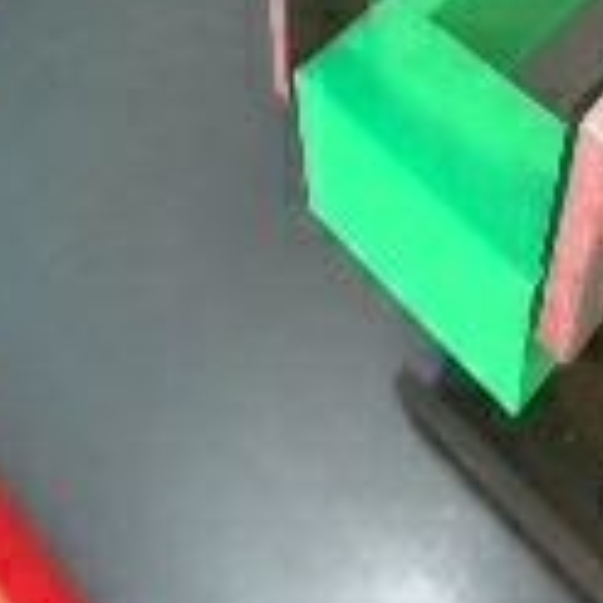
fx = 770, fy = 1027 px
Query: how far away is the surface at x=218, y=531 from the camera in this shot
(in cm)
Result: Its depth is about 29.9 cm.
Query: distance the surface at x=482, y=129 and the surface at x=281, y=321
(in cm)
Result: Approximately 16.8 cm.
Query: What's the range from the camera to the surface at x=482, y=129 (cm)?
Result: Somewhere near 15.6 cm.
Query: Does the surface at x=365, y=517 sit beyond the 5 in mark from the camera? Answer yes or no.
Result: yes
